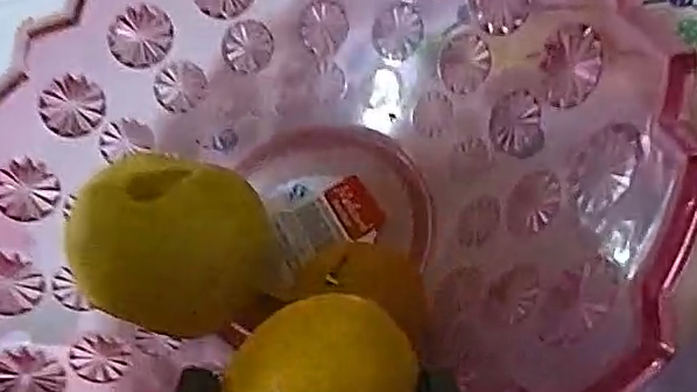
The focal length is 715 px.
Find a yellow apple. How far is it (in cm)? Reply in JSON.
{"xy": [160, 246], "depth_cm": 21.7}
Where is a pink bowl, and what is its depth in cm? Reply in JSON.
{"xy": [616, 287], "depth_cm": 17.1}
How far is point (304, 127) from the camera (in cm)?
30.0
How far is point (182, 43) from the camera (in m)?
0.306
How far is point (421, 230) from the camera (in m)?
0.258
